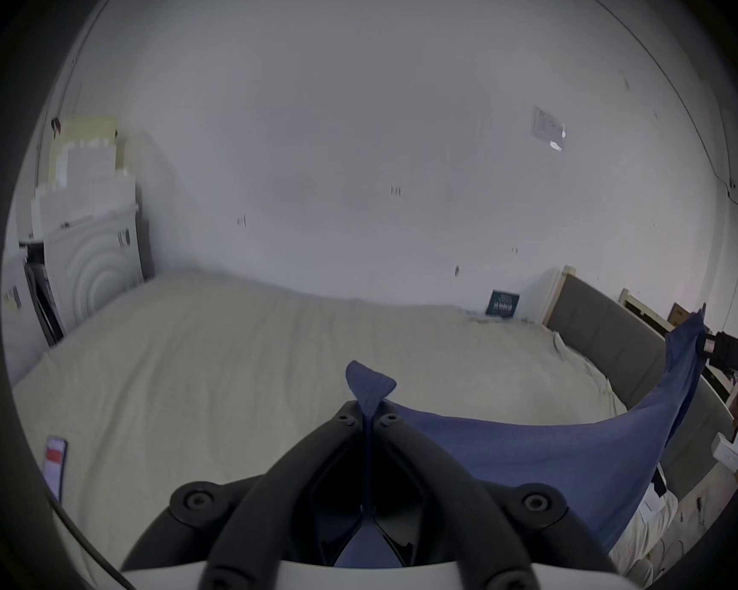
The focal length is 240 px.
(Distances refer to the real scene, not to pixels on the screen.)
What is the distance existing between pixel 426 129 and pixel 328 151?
0.400 m

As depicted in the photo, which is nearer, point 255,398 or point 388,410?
point 388,410

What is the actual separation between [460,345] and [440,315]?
0.731 ft

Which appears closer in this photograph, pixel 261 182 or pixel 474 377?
pixel 474 377

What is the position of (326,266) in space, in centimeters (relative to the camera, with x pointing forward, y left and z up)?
(103.2, 18.7, 12.3)

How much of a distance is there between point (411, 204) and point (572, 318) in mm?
910

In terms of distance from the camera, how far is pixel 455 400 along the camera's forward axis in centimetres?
56.2

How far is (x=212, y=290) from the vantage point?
2.808 feet

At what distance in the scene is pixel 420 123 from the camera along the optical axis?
78.4cm

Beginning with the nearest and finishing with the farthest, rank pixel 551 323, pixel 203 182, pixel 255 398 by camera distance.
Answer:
1. pixel 255 398
2. pixel 203 182
3. pixel 551 323

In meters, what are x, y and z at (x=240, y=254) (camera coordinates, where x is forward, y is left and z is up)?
(1.001, 0.591, 0.188)

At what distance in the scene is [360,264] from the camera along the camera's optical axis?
103.2cm

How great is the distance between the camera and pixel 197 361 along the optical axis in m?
0.512

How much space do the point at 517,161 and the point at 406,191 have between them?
1.757ft

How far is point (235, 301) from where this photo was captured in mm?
825

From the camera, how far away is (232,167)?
839 mm

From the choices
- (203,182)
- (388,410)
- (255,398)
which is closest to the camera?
(388,410)

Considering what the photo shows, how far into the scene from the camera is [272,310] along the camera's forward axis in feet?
2.678

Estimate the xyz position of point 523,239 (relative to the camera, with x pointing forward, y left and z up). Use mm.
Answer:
(981, -735, 265)

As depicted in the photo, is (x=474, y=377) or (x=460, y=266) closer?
(x=474, y=377)

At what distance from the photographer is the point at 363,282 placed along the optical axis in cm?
106.6

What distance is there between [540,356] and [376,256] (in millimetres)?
794

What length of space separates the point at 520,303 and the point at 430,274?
551 mm
